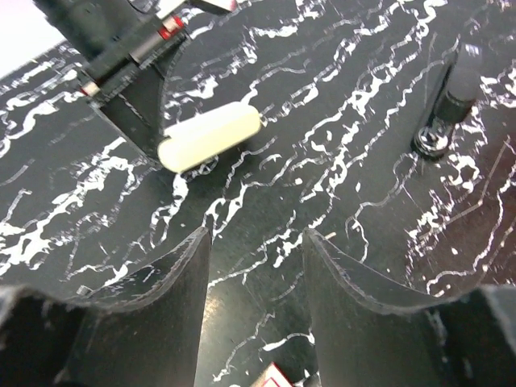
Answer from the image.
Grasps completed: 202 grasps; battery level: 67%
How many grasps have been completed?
202 grasps

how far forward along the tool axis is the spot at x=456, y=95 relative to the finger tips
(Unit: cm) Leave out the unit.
16.3

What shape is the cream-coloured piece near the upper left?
A rounded, oblong block

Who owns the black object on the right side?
Can't tell from the photo

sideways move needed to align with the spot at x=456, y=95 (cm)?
17.4 right

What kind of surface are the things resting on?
A dark, marble-patterned surface with white veins

